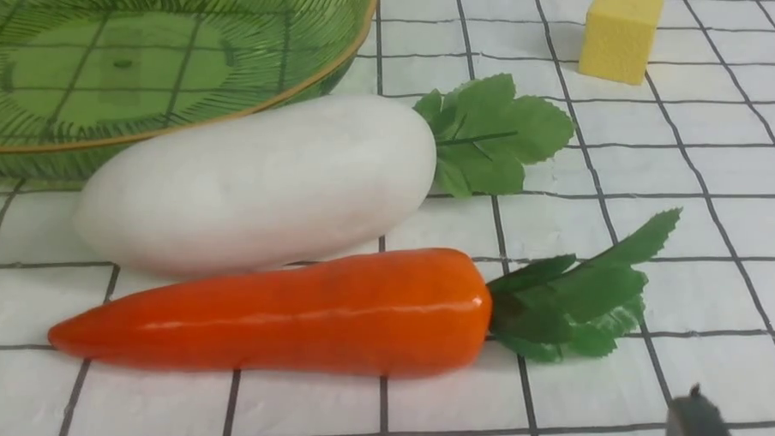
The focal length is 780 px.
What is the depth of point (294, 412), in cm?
25.9
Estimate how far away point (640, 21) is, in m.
0.397
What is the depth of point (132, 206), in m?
0.265
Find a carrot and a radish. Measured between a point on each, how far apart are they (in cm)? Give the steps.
Carrot: at (285, 311), depth ≈ 24.9 cm
Radish: at (260, 183), depth ≈ 27.0 cm
Gap across the image ≈ 4.5 cm
Depth gap = 27.0 - 24.9 = 2.1 cm
Straight-line distance = √(gap across the image² + depth gap²) = √(4.5² + 2.1²) = 5.0 cm
